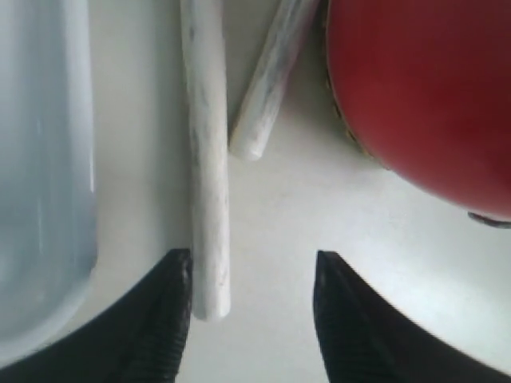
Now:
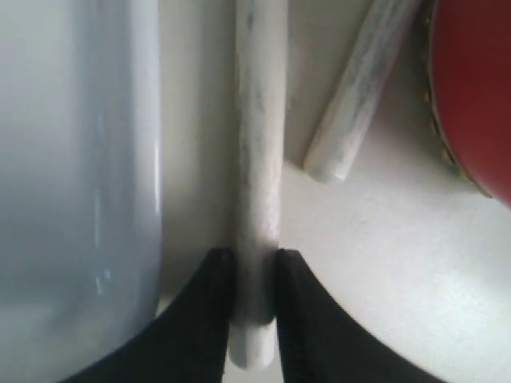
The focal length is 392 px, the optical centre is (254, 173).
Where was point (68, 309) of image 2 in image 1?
[17, 275]
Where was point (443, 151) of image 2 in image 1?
[346, 131]
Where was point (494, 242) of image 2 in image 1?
[400, 211]
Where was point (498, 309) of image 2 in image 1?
[409, 270]
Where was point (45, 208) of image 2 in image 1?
out of view
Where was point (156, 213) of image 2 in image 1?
[94, 187]
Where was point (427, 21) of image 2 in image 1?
[323, 23]
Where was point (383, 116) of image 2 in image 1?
[294, 104]
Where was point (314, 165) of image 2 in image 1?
[235, 144]
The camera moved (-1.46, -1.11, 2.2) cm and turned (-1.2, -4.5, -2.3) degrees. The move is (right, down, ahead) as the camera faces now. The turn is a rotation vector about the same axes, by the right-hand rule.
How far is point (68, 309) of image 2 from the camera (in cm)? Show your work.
In image 1: (17, 275)
Lens distortion: small
With the camera's turn undone = (17, 275) rotated by (1.2, 4.5, 2.3) degrees = (55, 254)
Disparity in y = 254 - 309 = -55 px
Pixels from centre = 254 - 173 = 81 px
Depth = (focal length · move down - pixels from centre · move ahead) / disparity = (392 · (-1.11) - 81 · 2.2) / (-55) = (-435.12 - 178.2) / (-55) = -613.32 / (-55) = 11.2 cm
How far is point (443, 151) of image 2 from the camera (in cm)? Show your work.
In image 1: (346, 131)
Lens distortion: small
With the camera's turn undone = (346, 131) rotated by (1.2, 4.5, 2.3) degrees = (381, 126)
Disparity in x = 381 - 443 = -62 px
Pixels from centre = 381 - 254 = 127 px
Depth = (focal length · move right - pixels from centre · move ahead) / disparity = (392 · (-1.46) - 127 · 2.2) / (-62) = (-572.32 - 279.4) / (-62) = -851.72 / (-62) = 13.7 cm
